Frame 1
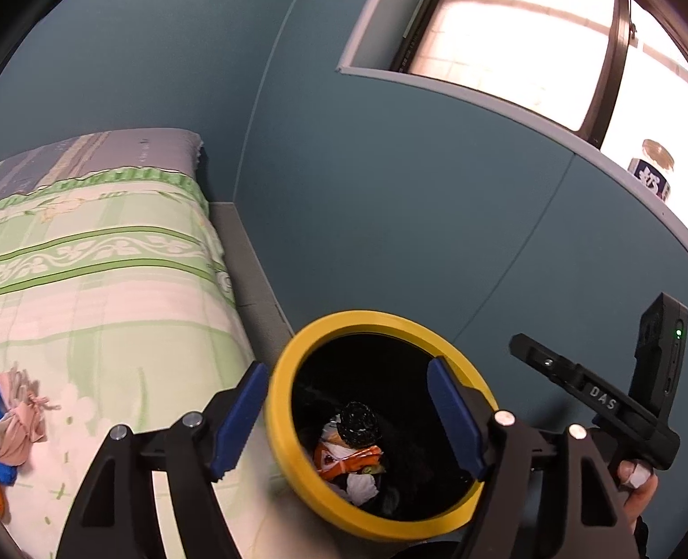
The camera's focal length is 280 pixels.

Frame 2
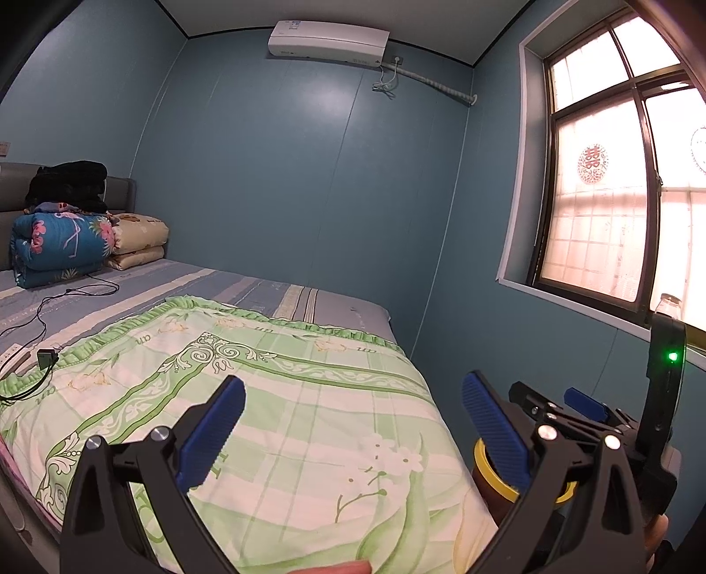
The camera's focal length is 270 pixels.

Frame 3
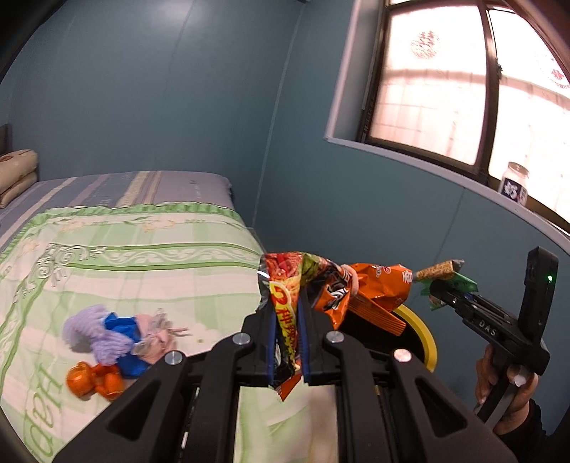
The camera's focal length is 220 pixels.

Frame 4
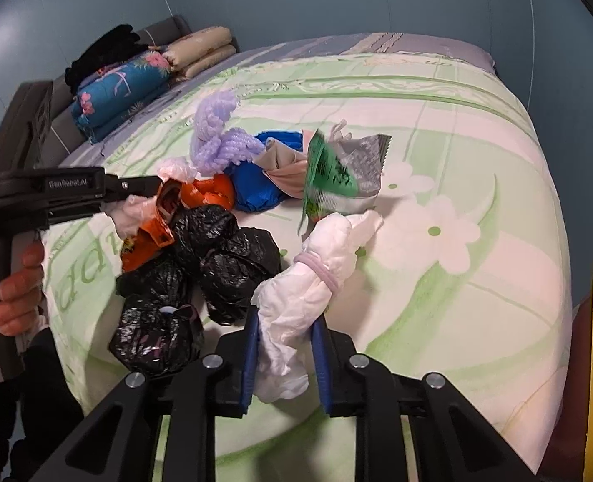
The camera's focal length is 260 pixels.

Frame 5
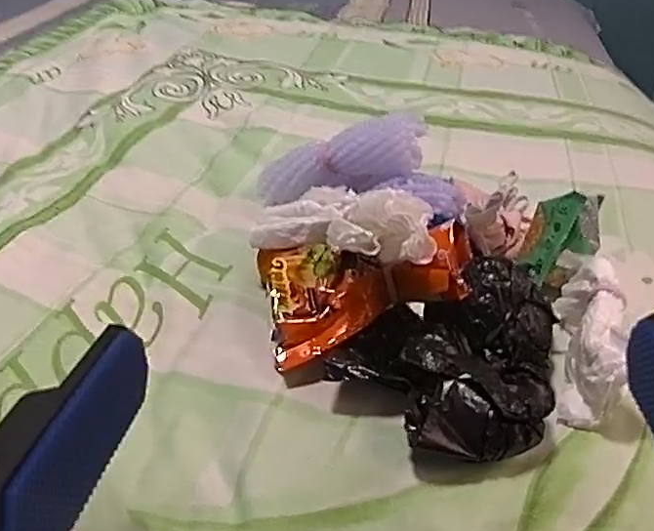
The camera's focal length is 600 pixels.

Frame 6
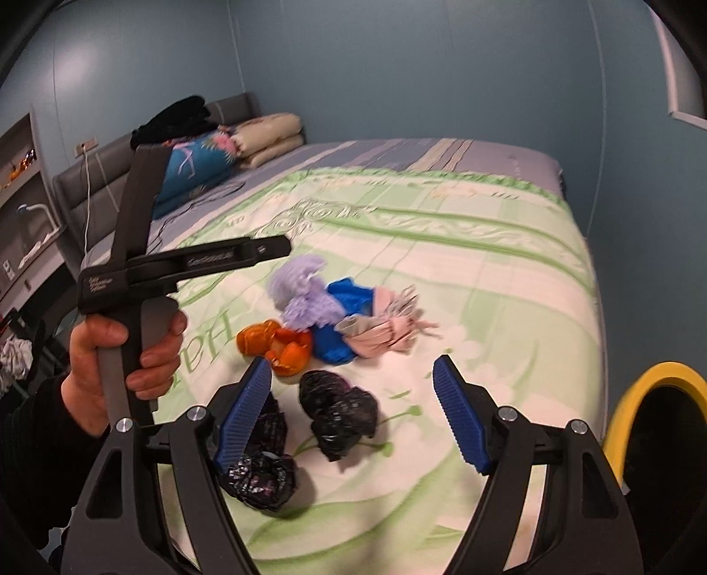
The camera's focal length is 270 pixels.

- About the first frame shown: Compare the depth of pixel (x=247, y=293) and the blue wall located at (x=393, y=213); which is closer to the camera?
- The blue wall located at (x=393, y=213) is the nearer one.
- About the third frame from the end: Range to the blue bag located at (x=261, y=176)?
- 22.8 centimeters, roughly.
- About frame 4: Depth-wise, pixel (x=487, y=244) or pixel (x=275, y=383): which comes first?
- Pixel (x=275, y=383), by the look of it.
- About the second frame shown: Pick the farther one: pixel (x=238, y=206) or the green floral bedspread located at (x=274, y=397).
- I'd go with pixel (x=238, y=206).
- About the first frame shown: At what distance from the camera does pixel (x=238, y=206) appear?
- Pixel (x=238, y=206) sits about 150.0 centimeters away.
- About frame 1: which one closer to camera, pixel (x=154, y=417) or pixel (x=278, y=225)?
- pixel (x=154, y=417)
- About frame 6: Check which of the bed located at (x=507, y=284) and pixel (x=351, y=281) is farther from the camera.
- I think pixel (x=351, y=281).
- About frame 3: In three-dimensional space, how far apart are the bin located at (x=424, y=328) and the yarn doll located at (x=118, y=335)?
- Looks like 58.5 centimeters.
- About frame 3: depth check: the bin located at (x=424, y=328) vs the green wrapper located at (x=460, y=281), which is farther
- The bin, I'd say.
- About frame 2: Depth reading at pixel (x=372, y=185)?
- Around 175.4 centimeters.
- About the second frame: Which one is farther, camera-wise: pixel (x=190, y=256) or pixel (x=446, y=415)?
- That's pixel (x=190, y=256).
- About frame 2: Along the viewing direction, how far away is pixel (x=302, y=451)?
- Around 42.5 centimeters.
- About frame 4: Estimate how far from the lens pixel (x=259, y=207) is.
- The camera is 23.7 centimeters from pixel (x=259, y=207).
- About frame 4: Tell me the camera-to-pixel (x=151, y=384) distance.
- 6.5 centimeters, roughly.
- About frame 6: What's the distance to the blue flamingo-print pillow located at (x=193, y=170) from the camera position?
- About 120.9 centimeters from the camera.
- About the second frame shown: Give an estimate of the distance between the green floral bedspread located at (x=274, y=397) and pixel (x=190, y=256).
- Estimated: 175.4 centimeters.
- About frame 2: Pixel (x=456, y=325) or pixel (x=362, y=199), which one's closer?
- Pixel (x=456, y=325) is in front.
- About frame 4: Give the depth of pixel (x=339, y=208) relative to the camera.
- About 17.2 centimeters from the camera.
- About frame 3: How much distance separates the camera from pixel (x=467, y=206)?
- Its depth is about 37.7 centimeters.
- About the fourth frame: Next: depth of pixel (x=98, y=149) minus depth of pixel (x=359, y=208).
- I'd say 76.8 centimeters.
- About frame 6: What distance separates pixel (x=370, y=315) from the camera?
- 34.0 centimeters from the camera.
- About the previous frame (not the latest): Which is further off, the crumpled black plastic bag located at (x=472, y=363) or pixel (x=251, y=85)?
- Pixel (x=251, y=85) is more distant.
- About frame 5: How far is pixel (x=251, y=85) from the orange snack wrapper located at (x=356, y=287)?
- Roughly 44.7 centimeters in a straight line.
